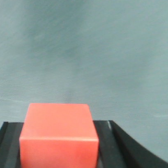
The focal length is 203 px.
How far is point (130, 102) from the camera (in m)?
0.22
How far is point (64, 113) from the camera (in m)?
0.11
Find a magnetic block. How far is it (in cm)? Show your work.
Pixel: (59, 146)
Endpoints: (19, 144), (98, 144)
Size in pixels = 98 - 19 = 79 px
True size ≈ 3.6 cm
Depth = focal length · true size / size in pixels = 203 · 3.6 / 79 = 9.3 cm
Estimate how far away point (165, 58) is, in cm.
21.3
